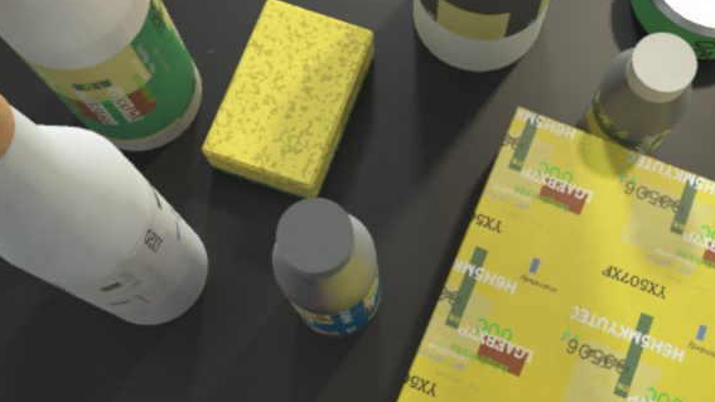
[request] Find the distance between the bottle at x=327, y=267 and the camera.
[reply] 34.5 centimetres.
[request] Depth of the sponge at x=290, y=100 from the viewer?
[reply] 48.3 centimetres.
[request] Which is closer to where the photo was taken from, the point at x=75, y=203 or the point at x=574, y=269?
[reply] The point at x=75, y=203.
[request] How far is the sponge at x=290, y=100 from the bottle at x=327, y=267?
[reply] 16.1 centimetres.
